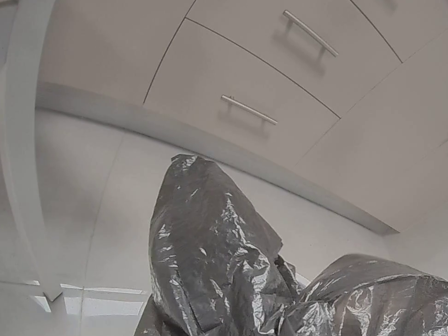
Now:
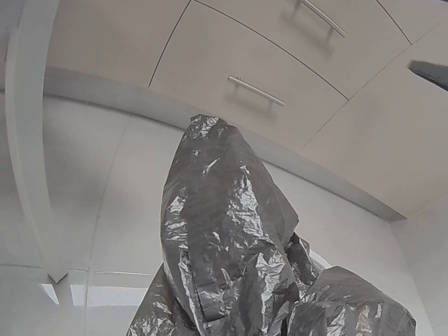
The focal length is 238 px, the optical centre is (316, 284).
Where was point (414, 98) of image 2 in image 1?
[404, 115]
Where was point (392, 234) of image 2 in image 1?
[385, 248]
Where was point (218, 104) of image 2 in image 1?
[211, 123]
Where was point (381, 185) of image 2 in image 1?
[373, 200]
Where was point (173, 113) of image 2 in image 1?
[168, 131]
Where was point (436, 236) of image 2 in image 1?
[428, 249]
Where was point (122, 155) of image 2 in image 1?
[118, 172]
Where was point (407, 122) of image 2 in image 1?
[398, 139]
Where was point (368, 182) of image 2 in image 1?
[360, 197]
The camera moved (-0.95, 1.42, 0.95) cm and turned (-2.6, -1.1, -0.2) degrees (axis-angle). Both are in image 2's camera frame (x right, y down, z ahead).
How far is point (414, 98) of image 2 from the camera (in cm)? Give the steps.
Same point in image 1: (404, 115)
Lens distortion: too large to triangulate
Depth by eye: about 56.3 cm
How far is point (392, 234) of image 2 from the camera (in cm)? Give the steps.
Same point in image 1: (385, 248)
Lens distortion: small
Corrected for the turn = (385, 248) rotated by (2.6, 1.1, 0.2) degrees = (391, 237)
Parallax in y = 237 - 234 = 3 px, too small to triangulate
Depth by eye: about 128.7 cm
